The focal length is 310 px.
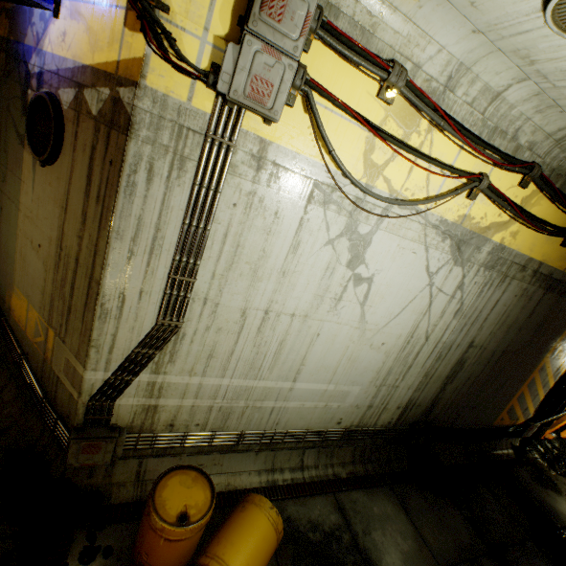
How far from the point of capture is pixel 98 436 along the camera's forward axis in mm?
4179

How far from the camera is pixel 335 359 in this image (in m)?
5.26

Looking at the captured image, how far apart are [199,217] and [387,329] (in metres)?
3.69

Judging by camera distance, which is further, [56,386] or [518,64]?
[56,386]

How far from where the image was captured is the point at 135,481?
479cm

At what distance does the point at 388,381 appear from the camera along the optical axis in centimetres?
603

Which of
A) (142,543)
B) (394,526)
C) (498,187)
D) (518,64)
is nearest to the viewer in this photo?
(518,64)

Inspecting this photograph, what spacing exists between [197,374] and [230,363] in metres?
0.48

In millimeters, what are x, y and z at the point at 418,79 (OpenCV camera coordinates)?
(1614, -2407, 3593)

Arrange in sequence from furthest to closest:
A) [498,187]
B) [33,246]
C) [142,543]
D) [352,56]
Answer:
[498,187] → [33,246] → [142,543] → [352,56]

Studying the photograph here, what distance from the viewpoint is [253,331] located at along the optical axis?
4445mm

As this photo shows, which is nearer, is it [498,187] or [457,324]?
[498,187]

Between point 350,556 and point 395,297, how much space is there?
4.29 meters

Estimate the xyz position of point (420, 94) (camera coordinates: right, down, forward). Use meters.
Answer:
(1.64, -2.24, 3.60)

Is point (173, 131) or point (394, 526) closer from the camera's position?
point (173, 131)

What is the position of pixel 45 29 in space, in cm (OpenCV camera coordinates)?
(-278, -297, 364)

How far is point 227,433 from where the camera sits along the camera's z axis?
5158mm

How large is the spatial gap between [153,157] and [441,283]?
476 centimetres

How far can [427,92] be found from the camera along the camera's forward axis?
3.69 m

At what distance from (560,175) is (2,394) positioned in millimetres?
10095

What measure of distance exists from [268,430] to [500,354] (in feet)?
18.2

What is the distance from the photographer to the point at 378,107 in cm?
359

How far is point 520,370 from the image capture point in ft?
25.0
